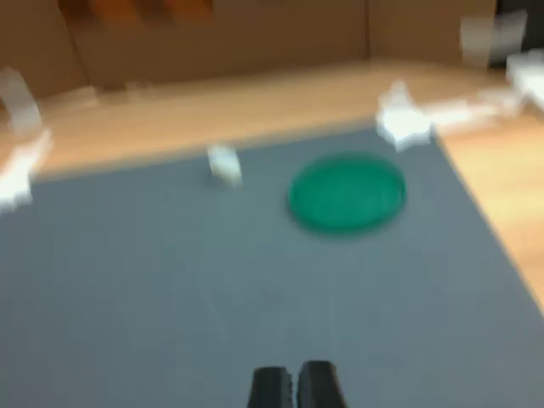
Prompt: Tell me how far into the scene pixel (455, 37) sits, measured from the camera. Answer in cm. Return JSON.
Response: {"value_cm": 49.6}

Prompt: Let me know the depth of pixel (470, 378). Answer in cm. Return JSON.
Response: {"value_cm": 26.3}

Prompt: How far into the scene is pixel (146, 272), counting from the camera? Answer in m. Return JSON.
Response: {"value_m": 0.355}

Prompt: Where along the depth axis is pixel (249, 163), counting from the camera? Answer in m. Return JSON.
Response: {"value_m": 0.430}

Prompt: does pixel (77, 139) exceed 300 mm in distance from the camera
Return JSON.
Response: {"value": true}

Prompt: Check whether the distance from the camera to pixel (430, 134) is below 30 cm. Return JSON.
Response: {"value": false}

